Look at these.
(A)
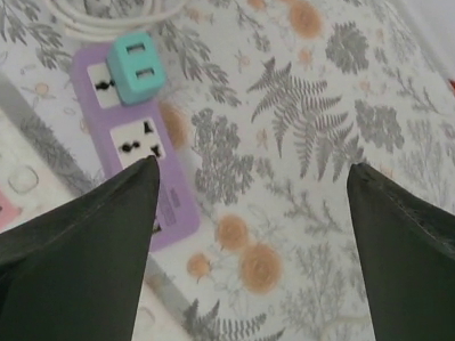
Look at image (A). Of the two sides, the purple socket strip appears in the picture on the left.
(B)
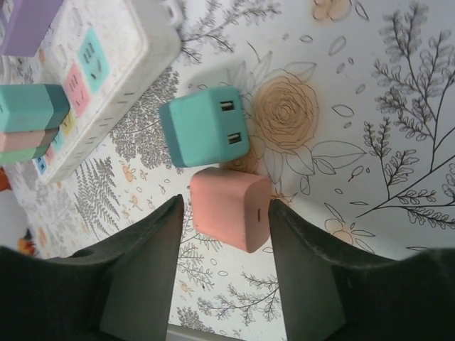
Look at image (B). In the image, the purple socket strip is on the left.
